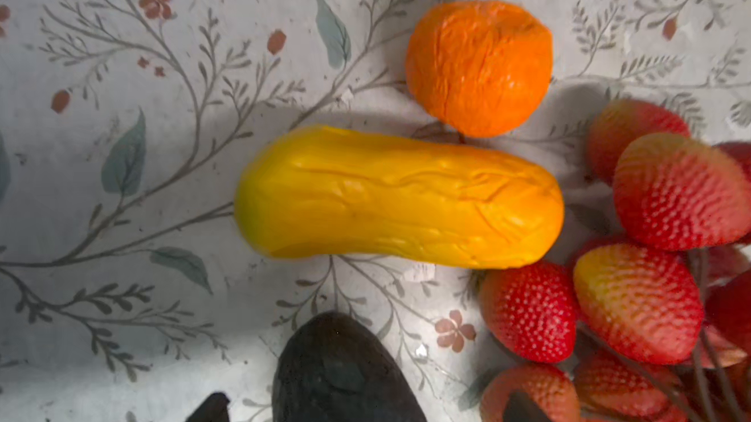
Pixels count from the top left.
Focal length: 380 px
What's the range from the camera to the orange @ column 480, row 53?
4.9 inches
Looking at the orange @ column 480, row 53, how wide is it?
2.0 inches
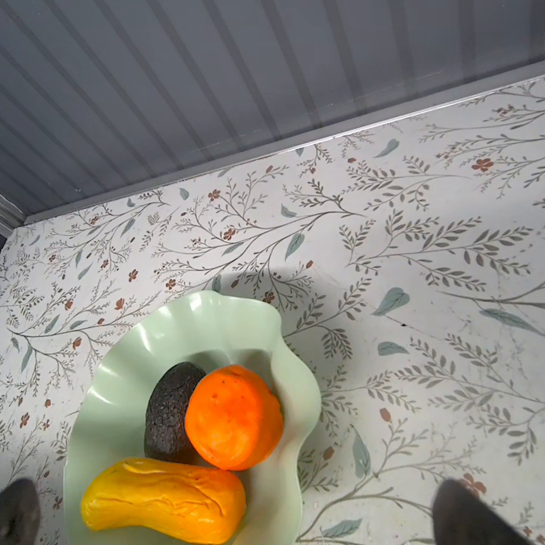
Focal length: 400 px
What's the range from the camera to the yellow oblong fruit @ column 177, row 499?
11.0 inches
